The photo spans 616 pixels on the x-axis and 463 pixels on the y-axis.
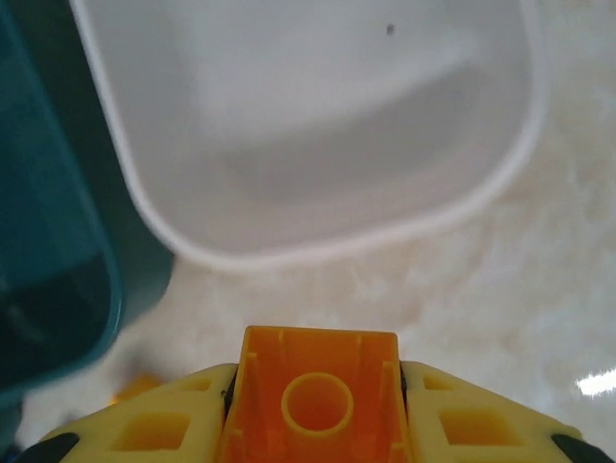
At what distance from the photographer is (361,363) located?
8.6cm

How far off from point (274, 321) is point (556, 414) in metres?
0.153

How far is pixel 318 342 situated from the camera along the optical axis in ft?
0.281

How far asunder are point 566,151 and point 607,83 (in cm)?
3.3

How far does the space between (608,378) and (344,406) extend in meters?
0.189

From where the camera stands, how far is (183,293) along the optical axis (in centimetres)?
25.8

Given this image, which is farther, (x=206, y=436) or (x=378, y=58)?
(x=378, y=58)

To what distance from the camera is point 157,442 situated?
65mm

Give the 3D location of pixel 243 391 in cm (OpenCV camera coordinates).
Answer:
(-1.1, 2.8, 7.6)

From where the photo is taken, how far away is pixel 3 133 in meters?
0.273

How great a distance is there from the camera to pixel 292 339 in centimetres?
8.6

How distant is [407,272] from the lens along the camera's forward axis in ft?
0.727

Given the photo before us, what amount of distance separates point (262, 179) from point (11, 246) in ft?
0.604

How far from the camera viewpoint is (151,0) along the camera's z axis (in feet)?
0.702

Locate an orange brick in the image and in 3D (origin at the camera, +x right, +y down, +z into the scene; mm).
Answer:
(313, 406), at (1, 34, 83)

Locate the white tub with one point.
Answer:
(292, 243)

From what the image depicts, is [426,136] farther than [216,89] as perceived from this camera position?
No

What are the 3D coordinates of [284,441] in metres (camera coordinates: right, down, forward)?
(-0.004, 0.039, 0.081)

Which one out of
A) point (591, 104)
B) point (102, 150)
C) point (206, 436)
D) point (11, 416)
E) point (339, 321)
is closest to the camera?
point (206, 436)
